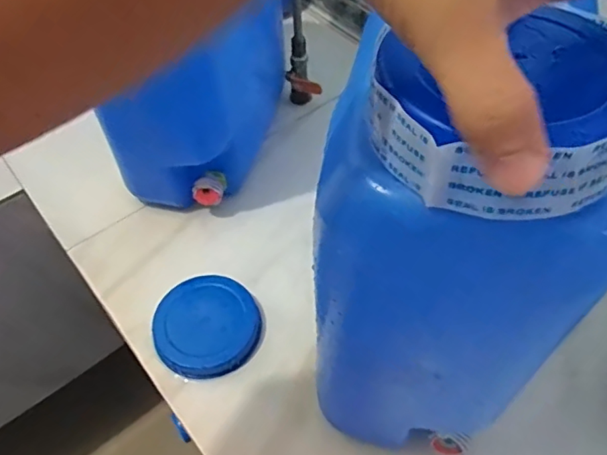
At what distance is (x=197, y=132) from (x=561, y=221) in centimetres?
48.7

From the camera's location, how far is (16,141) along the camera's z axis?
0.764ft

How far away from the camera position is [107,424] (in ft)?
4.56

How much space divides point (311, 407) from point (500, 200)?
1.365 feet

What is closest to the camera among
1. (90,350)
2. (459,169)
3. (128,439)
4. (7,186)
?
(459,169)

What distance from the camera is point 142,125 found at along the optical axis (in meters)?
0.63

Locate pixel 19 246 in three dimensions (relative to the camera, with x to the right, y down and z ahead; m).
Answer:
(-0.456, 0.031, 0.853)

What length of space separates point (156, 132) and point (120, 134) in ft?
0.14

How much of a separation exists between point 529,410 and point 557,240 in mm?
441

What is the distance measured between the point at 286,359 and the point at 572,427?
1.039 ft

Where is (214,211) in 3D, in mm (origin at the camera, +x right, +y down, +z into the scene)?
(-124, -22, 739)

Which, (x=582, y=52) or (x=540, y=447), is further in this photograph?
(x=540, y=447)

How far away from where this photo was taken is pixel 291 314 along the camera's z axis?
0.63 m

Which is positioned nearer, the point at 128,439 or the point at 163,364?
the point at 163,364

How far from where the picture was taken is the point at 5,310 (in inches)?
35.65

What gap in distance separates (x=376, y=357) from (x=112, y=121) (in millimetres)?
418

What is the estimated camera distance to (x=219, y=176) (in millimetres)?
702

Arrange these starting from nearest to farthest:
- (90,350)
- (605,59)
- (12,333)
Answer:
(605,59), (12,333), (90,350)

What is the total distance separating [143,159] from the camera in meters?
0.65

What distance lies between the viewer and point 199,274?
2.198 feet

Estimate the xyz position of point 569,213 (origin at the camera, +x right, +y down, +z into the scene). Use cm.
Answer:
(11.5, -0.6, 23.0)

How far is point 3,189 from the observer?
0.75 m

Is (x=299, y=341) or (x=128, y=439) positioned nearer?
(x=299, y=341)
